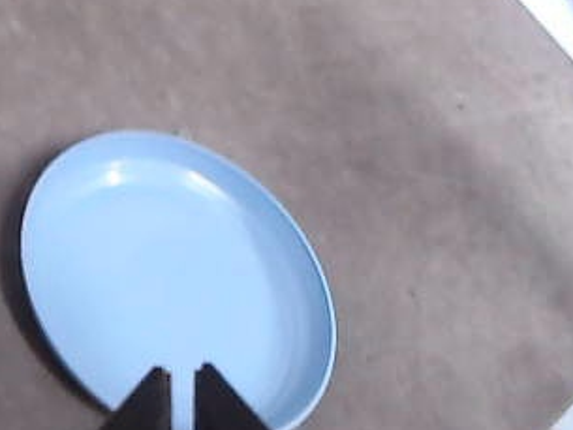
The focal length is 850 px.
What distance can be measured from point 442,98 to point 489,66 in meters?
0.119

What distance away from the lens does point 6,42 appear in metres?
0.530

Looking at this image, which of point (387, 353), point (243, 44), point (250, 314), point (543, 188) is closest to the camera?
point (250, 314)

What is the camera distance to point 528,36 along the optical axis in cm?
99.1

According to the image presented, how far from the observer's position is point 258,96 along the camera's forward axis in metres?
0.650

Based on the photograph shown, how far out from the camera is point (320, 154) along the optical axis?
65.2 cm

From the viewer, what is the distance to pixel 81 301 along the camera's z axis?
0.447m

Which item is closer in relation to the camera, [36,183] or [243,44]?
[36,183]

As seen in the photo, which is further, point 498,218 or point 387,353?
point 498,218

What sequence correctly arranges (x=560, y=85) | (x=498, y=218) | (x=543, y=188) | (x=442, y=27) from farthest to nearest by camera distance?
1. (x=560, y=85)
2. (x=442, y=27)
3. (x=543, y=188)
4. (x=498, y=218)

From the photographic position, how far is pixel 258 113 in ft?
2.094

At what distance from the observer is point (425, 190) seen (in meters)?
0.705

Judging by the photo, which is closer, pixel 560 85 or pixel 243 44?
pixel 243 44

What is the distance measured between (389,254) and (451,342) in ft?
0.243

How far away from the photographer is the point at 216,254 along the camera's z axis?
527 mm

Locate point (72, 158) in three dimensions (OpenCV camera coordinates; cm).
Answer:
(-12.2, -3.2, 47.5)

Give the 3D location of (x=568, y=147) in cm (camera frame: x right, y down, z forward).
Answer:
(27.8, -6.8, 89.0)

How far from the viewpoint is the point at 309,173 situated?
633 mm

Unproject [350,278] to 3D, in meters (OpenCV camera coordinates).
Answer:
(0.043, 0.044, 0.594)

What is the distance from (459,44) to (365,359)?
17.24 inches

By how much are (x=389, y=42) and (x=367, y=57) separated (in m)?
0.049

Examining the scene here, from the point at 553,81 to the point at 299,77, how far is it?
15.06 inches

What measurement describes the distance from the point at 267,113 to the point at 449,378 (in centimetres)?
22.8
